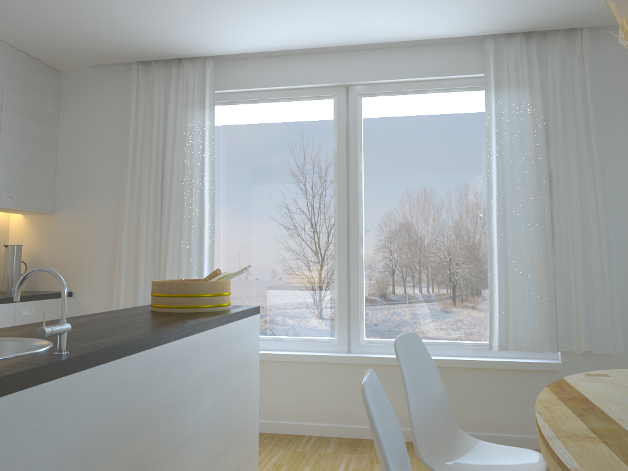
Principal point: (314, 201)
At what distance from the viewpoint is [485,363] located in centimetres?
349

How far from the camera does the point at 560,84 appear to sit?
3568 mm

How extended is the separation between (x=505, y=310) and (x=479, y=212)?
676 mm

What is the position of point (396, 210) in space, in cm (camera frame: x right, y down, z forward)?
(59, 6, 385)

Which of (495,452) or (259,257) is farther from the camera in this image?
(259,257)

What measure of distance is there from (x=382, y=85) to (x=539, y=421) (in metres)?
2.81

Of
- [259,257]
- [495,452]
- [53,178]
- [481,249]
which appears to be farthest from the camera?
[53,178]

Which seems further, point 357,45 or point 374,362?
point 357,45

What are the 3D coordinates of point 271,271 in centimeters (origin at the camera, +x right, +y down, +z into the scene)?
(-31, 52, 397)

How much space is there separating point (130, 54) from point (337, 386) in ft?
9.25

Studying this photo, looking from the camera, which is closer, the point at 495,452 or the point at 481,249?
the point at 495,452

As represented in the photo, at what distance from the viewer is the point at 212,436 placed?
7.04 feet

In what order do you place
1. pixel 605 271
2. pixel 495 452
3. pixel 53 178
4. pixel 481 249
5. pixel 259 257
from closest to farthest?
pixel 495 452 < pixel 605 271 < pixel 481 249 < pixel 259 257 < pixel 53 178

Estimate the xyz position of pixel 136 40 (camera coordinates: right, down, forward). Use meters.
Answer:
(-1.23, -1.11, 3.77)

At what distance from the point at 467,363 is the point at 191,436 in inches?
83.8

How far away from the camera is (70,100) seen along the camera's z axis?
435cm

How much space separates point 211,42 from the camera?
3.80 m

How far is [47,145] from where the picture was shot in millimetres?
4215

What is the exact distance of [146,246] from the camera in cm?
401

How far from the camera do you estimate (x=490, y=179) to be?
11.9 feet

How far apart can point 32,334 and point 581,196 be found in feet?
10.4

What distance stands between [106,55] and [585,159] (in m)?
3.44

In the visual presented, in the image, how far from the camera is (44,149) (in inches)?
165
